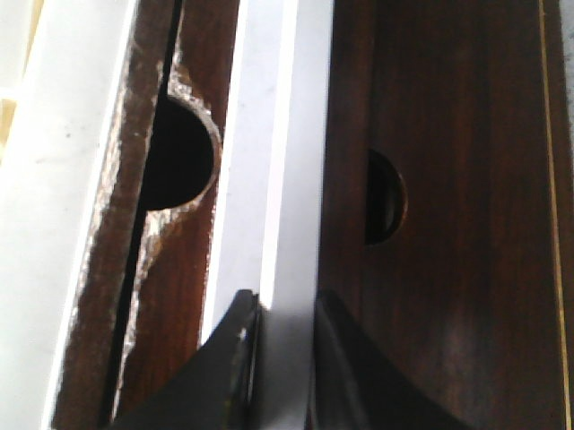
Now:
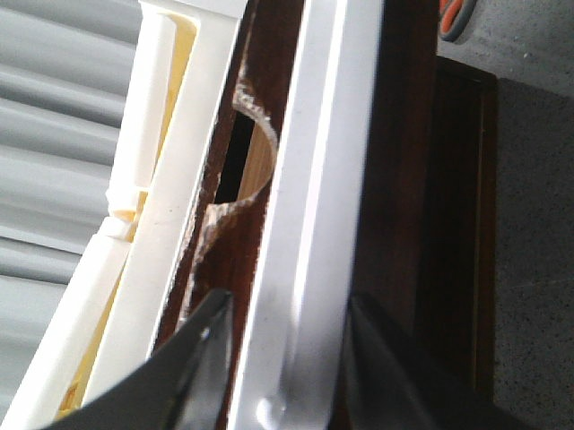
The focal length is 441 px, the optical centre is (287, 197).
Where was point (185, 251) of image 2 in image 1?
[104, 213]
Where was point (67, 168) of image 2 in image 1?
out of view
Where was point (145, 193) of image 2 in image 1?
[12, 104]
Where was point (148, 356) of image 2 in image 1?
on the gripper
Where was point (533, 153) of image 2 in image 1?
out of view
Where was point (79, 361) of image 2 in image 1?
out of view
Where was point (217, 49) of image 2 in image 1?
out of view
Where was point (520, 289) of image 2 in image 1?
out of view
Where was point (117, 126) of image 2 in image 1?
out of view
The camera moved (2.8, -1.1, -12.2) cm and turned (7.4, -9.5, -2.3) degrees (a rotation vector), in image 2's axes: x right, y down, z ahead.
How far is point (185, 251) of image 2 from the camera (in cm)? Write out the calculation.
In image 1: (104, 213)
Lens distortion: small
Corrected for the turn = (104, 213) rotated by (-7.4, 9.5, 2.3) degrees = (182, 263)
Disparity in y = 263 - 251 = 12 px
Pixels from centre = 263 - 197 = 66 px
Depth = (focal length × move down - pixels from centre × move ahead) / disparity = (441 × (-1.1) - 66 × (-12.2)) / 12 = (-485.1 - (-805.2)) / 12 = 320.1 / 12 = 26.7 cm
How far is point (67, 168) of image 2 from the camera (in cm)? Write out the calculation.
In image 1: out of view, so can't triangulate
Depth ≈ 78.3 cm
